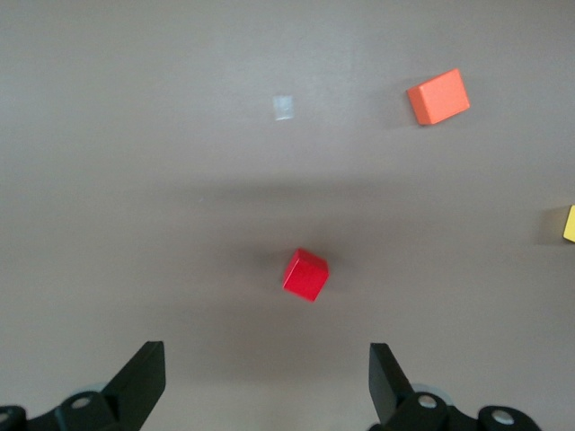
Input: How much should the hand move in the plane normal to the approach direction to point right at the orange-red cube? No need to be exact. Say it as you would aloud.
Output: Right one hundred eighty-eight millimetres, up one hundred eighty-seven millimetres.
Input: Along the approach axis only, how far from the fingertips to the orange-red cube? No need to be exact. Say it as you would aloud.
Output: Two hundred seventy millimetres.
